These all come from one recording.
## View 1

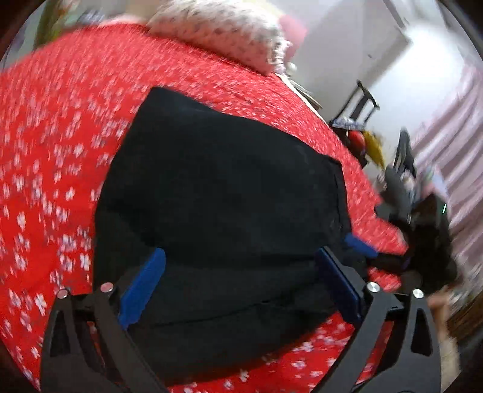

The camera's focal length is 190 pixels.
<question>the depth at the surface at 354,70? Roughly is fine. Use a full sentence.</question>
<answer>The distance from the camera to the surface at 354,70 is 1452 millimetres.</answer>
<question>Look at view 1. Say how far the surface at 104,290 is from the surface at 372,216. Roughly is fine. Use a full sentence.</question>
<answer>The estimated distance from the surface at 372,216 to the surface at 104,290 is 555 millimetres.</answer>
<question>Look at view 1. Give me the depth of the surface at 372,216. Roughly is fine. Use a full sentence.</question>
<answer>The camera's distance to the surface at 372,216 comes out to 418 millimetres.</answer>
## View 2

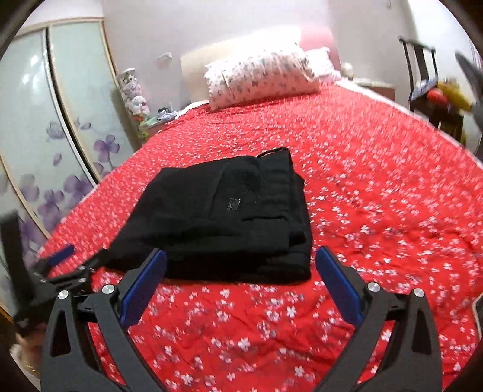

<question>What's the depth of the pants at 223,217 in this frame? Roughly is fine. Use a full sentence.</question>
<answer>Relative to the camera, the pants at 223,217 sit at a depth of 221 millimetres.</answer>
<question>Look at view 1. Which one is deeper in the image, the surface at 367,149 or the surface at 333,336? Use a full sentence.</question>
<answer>Out of the surface at 333,336 and the surface at 367,149, the one further from the camera is the surface at 367,149.</answer>
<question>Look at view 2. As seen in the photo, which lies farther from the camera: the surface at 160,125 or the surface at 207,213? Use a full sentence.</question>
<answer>Of the surface at 160,125 and the surface at 207,213, the one farther from the camera is the surface at 160,125.</answer>
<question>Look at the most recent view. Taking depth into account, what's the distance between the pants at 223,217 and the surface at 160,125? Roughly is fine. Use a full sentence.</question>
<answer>The 3D distance between the pants at 223,217 and the surface at 160,125 comes to 1627 millimetres.</answer>
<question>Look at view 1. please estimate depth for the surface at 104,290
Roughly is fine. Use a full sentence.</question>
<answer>The depth of the surface at 104,290 is 54 millimetres.</answer>
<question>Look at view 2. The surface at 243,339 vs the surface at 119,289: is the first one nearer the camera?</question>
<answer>No</answer>
